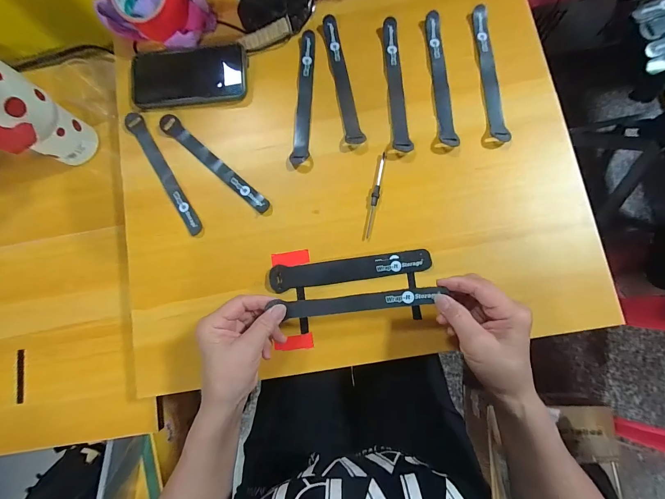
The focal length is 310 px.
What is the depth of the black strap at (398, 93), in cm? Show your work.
Edges: (386, 18), (404, 153)
True size ≈ 18.2 cm
Apparent size = √((404 − 386)² + (153 − 18)²) = 136 px
Depth = focal length × true size / apparent size = 310 × 18.2 / 136 = 41.5 cm
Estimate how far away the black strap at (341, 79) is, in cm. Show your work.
Edges: (325, 16), (357, 144)
True size ≈ 18.1 cm
Apparent size = √((357 − 325)² + (144 − 16)²) = 132 px
Depth = focal length × true size / apparent size = 310 × 18.1 / 132 = 42.5 cm
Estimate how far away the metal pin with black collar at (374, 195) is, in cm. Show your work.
Edges: (386, 150), (364, 239)
True size ≈ 11.6 cm
Apparent size = √((386 − 364)² + (239 − 150)²) = 92 px
Depth = focal length × true size / apparent size = 310 × 11.6 / 92 = 39.1 cm
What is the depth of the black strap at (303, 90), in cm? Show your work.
Edges: (311, 30), (297, 167)
True size ≈ 18.8 cm
Apparent size = √((311 − 297)² + (167 − 30)²) = 138 px
Depth = focal length × true size / apparent size = 310 × 18.8 / 138 = 42.2 cm
